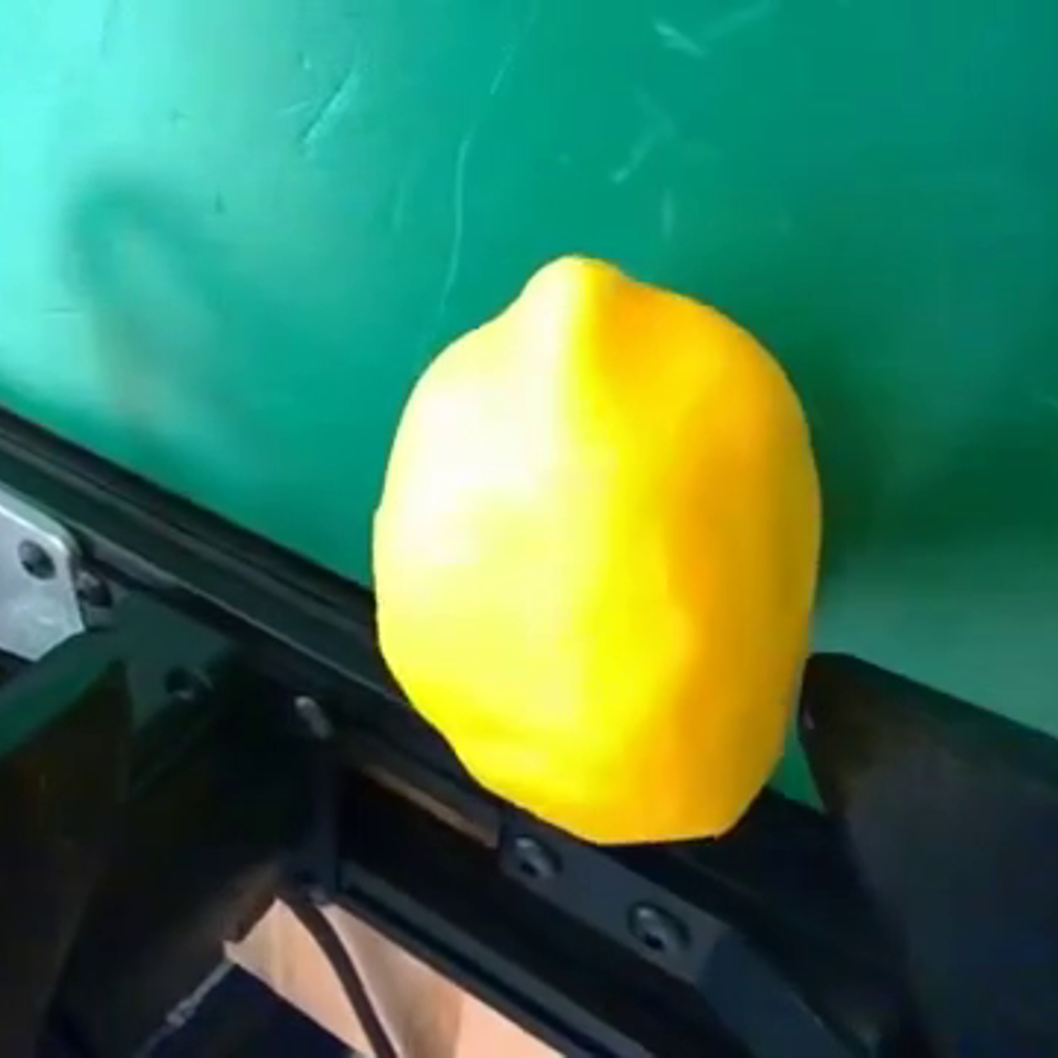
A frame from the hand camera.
### How wide is the yellow lemon, for grasping purposes in centimeters?
4.8 centimeters

### Find the distance between the yellow lemon and the camera. (in centimeters)
9.4 centimeters

